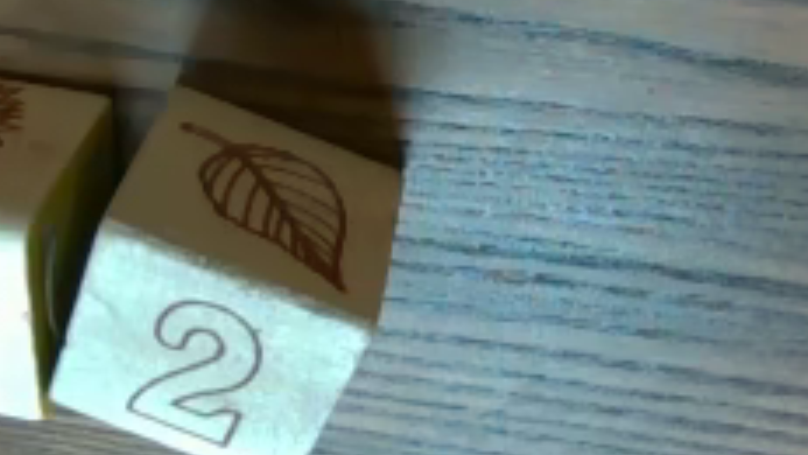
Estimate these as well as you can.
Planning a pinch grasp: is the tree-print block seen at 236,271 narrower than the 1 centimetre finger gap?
no
